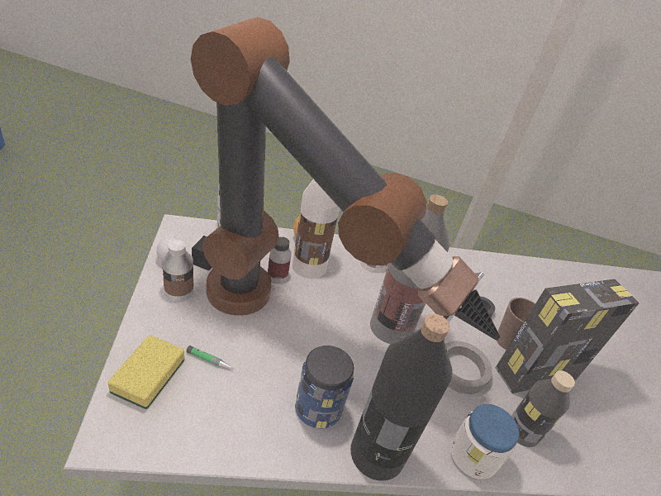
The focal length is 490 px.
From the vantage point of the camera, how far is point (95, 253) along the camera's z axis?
2238 millimetres

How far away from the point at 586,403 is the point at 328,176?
26.11 inches

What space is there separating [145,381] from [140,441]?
8.9cm

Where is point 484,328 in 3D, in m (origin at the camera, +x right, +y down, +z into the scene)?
(0.232, 0.121, 0.740)

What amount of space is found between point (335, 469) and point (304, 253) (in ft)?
1.383

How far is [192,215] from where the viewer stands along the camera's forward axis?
255.6cm

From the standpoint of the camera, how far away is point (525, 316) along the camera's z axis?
3.231 ft

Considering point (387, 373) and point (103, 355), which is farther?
point (103, 355)

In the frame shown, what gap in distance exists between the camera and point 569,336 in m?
0.818

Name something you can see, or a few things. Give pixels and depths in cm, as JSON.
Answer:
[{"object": "jar", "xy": [324, 386], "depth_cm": 71.6}, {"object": "bottle", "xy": [314, 232], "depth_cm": 96.8}, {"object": "marker", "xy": [207, 357], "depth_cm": 84.4}]

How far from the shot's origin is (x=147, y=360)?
0.800 metres

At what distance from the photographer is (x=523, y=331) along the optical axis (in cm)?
86.3

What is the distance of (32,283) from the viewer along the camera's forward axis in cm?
204.7

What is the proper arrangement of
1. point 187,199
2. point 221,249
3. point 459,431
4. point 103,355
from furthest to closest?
point 187,199, point 103,355, point 221,249, point 459,431

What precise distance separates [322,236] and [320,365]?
1.023ft

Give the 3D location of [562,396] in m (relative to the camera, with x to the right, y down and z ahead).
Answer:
(0.355, 0.227, 0.753)

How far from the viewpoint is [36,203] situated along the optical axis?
2.428 meters

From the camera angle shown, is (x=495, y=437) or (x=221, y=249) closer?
(x=495, y=437)
